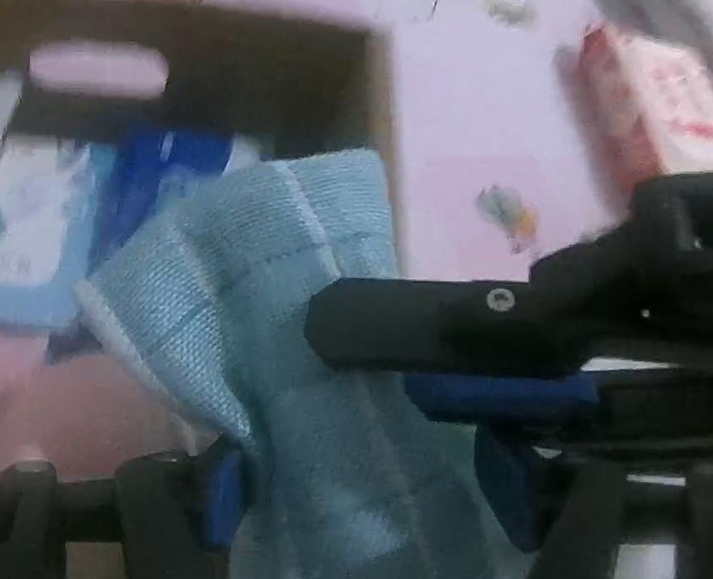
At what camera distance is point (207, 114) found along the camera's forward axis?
0.317m

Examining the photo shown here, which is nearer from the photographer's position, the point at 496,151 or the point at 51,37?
the point at 51,37

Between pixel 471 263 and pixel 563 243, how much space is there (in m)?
0.072

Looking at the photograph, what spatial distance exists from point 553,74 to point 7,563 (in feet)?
1.655

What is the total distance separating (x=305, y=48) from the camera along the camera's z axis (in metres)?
0.283

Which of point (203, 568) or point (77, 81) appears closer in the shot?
point (203, 568)

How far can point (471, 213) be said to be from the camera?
0.386m

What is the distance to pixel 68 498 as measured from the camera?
0.086 metres

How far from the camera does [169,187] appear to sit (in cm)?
28.4

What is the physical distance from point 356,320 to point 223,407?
0.034m

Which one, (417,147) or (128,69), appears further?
(417,147)

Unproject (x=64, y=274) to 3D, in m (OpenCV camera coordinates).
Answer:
(-0.141, -0.007, 0.277)

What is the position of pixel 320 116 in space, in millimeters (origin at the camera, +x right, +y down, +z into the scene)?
(-19, -90, 315)

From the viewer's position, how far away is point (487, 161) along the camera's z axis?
1.346 feet

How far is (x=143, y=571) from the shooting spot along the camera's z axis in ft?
0.223

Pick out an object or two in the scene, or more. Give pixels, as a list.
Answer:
- light blue cloth (272,299)

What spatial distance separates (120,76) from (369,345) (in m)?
0.251

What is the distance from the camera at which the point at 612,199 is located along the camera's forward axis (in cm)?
42.2
